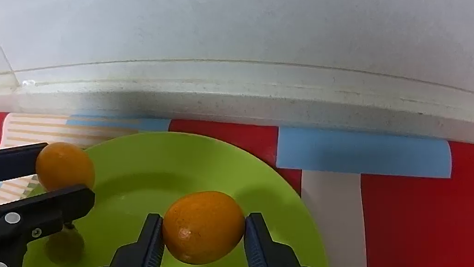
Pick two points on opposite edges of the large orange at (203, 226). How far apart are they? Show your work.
Physical span ≈ 3.0 cm
Endpoints: (203, 192), (203, 264)
Apparent span = 264 - 192 = 72 px
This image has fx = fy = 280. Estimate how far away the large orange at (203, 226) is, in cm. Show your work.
Depth = focal length · physical span / apparent span = 280 · 3.0 / 72 = 11.7 cm
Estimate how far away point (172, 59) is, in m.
0.210
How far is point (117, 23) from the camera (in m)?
0.193
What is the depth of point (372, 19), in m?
0.149
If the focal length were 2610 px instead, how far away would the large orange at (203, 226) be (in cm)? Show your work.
Depth = focal length · physical span / apparent span = 2610 · 3.0 / 72 = 108.8 cm
